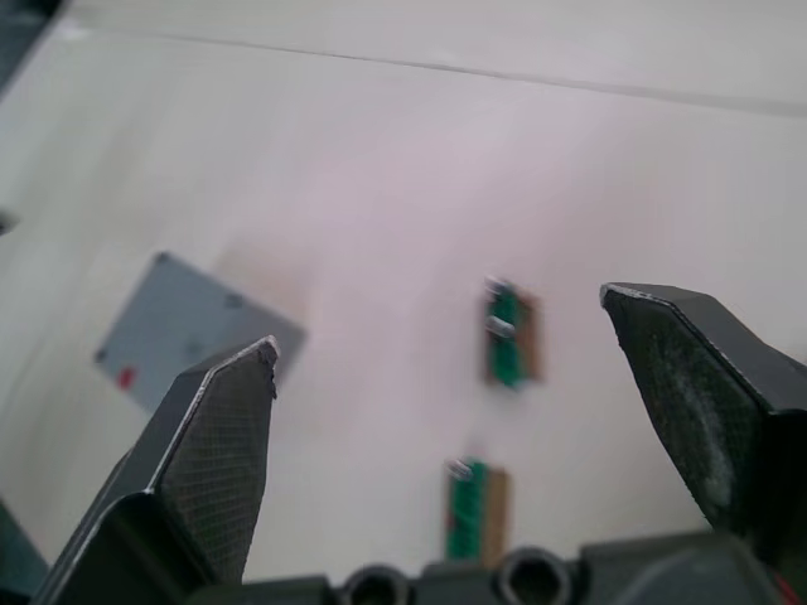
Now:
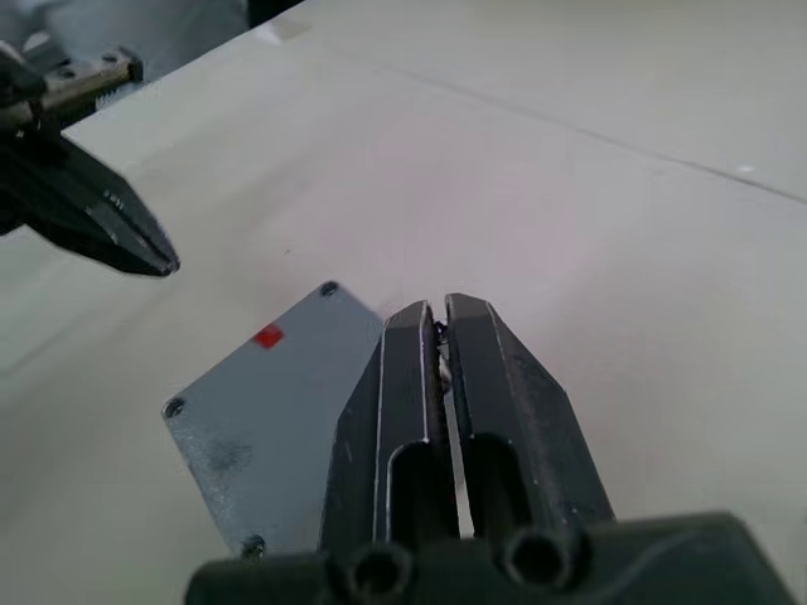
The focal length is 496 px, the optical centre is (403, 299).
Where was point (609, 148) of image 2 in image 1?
[386, 22]
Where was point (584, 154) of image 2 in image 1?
[367, 36]
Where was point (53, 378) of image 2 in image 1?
[41, 360]
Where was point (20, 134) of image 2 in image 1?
out of view
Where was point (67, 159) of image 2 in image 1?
out of view
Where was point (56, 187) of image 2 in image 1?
out of view
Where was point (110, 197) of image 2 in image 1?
out of view
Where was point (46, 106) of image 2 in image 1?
out of view
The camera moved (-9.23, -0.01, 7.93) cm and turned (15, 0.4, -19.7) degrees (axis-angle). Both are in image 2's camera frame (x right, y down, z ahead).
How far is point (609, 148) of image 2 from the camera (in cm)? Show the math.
Same point in image 1: (386, 22)
Lens distortion: small
Without the rotation = (386, 22) rotated by (-15, -0.4, 19.7) degrees = (449, 180)
Disparity in x = 449 − 609 = -160 px
Pixels from centre = 449 − 403 = 46 px
Depth = (focal length × move right − pixels from centre × move ahead) / disparity = (496 × (-9.23) − 46 × 7.93) / (-160) = (-4578.08 − 364.78) / (-160) = -4942.86 / (-160) = 30.9 cm
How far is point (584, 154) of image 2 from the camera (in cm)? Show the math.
Same point in image 1: (367, 36)
Lens distortion: small
Without the rotation = (367, 36) rotated by (-15, -0.4, 19.7) degrees = (429, 185)
Disparity in x = 429 − 584 = -155 px
Pixels from centre = 429 − 403 = 26 px
Depth = (focal length × move right − pixels from centre × move ahead) / disparity = (496 × (-9.23) − 26 × 7.93) / (-155) = (-4578.08 − 206.18) / (-155) = -4784.26 / (-155) = 30.9 cm
